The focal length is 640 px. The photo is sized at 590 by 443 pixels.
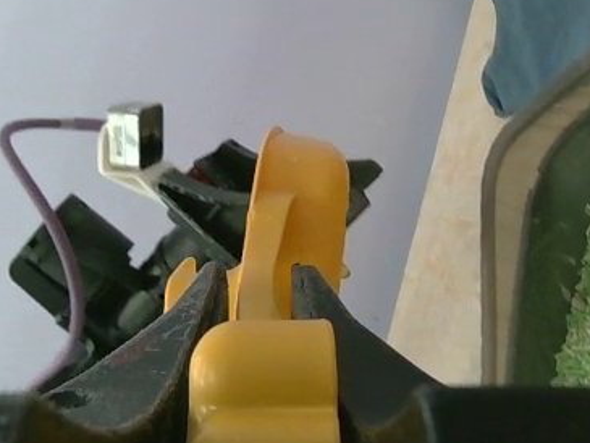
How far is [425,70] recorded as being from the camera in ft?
3.006

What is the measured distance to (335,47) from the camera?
0.892m

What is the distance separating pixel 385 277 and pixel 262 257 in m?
0.734

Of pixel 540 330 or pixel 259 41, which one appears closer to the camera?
pixel 540 330

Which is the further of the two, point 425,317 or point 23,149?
point 23,149

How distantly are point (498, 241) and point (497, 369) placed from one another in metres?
0.080

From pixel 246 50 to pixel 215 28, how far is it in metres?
0.052

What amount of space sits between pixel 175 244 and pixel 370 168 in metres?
0.147

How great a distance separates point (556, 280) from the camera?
0.433 metres

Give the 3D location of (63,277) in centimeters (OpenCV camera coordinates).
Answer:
(-15.7, 3.8, 43.0)

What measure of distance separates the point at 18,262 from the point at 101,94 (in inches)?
17.47

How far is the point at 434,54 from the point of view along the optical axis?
91.9 cm

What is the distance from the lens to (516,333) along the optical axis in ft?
1.332

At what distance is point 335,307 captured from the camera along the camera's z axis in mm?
115

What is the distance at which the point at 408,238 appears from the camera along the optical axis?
0.901m

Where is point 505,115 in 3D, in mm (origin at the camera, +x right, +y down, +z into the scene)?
(220, -111, 663)

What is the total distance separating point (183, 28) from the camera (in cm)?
85.2

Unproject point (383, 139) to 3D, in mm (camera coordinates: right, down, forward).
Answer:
(126, -116, 898)

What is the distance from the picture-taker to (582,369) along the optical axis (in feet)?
1.299

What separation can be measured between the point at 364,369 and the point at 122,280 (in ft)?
1.212

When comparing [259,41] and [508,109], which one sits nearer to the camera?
[508,109]

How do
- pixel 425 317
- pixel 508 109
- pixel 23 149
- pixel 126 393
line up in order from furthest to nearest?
pixel 23 149, pixel 425 317, pixel 508 109, pixel 126 393

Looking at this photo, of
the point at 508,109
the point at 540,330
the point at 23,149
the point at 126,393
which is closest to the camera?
the point at 126,393
